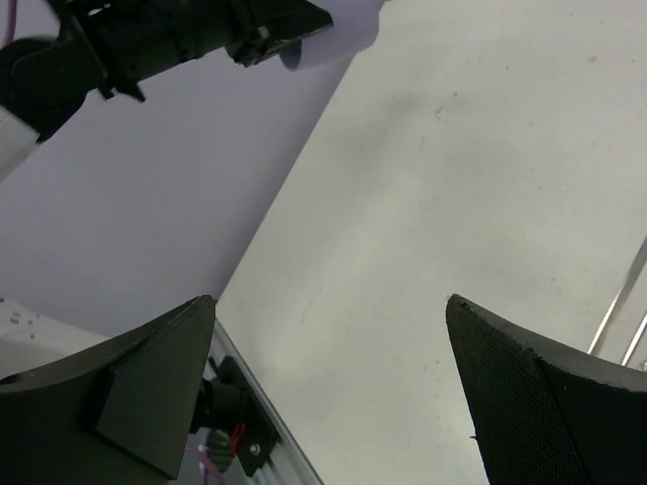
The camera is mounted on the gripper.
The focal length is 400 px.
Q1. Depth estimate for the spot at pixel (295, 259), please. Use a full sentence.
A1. In camera coordinates, the spot at pixel (295, 259) has a depth of 651mm.

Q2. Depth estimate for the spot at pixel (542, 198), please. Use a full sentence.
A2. In camera coordinates, the spot at pixel (542, 198) has a depth of 386mm.

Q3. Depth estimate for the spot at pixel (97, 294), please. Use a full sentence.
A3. In camera coordinates, the spot at pixel (97, 294) has a depth of 711mm.

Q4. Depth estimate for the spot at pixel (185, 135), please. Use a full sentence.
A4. In camera coordinates, the spot at pixel (185, 135) has a depth of 704mm.

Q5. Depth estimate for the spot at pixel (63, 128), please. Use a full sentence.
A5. In camera coordinates, the spot at pixel (63, 128) has a depth of 608mm.

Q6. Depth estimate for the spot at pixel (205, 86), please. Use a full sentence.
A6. In camera coordinates, the spot at pixel (205, 86) has a depth of 695mm.

